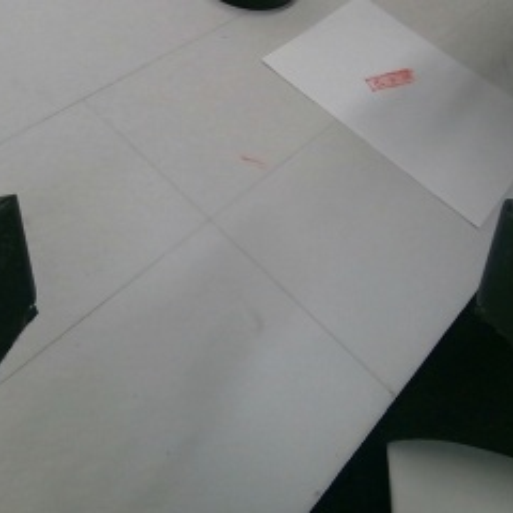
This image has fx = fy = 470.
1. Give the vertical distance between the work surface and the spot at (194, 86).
Approx. 0.000 meters
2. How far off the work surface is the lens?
Approx. 0.177 meters
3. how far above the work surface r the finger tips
Approx. 0.085 meters
